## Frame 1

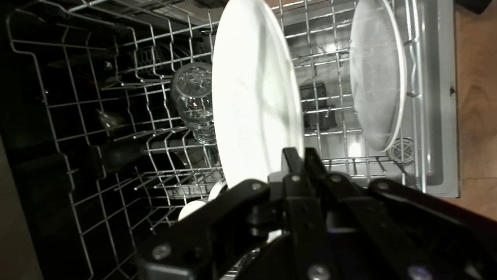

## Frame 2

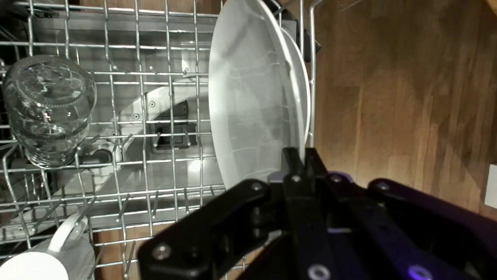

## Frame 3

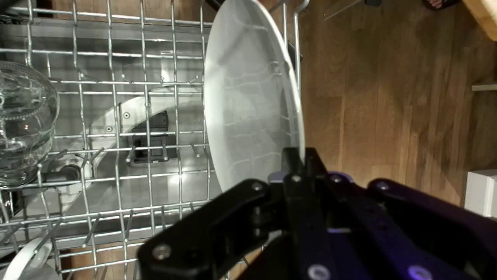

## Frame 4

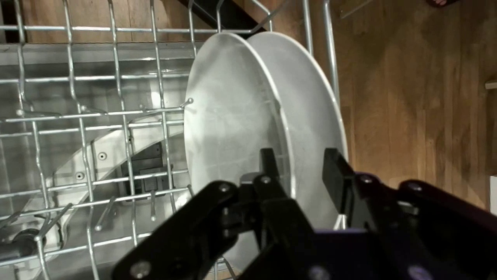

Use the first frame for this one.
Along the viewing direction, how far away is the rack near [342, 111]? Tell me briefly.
48.4 cm or so.
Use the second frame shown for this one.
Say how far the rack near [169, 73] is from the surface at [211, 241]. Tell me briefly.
roughly 38.2 cm
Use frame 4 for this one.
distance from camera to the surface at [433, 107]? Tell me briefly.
115.4 cm from the camera.
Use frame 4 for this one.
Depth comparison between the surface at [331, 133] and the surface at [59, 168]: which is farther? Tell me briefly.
The surface at [59, 168], I'd say.
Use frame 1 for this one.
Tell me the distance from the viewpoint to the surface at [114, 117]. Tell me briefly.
It's 59.2 cm away.
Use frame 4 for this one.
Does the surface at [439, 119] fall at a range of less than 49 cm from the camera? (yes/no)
no
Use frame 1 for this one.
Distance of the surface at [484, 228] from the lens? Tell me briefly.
Maybe 9.5 cm.
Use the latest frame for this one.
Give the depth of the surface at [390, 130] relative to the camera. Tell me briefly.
Around 110.1 cm.
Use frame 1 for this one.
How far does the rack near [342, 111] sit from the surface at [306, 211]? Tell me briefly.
Somewhere around 41.7 cm.
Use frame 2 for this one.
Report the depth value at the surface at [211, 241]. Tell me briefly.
Estimated at 9.3 cm.
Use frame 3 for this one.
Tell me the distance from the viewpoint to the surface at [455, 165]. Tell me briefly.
Depth: 134.7 cm.
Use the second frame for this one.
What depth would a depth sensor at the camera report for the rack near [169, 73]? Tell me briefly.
Looks like 43.3 cm.
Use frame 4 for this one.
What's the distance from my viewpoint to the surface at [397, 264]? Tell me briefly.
7.2 cm.
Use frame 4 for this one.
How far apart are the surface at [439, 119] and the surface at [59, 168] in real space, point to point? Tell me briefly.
Roughly 130.9 cm in a straight line.
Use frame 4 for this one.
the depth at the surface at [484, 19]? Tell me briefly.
Maybe 120.1 cm.
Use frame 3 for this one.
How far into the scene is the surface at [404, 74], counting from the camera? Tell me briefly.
Around 119.8 cm.
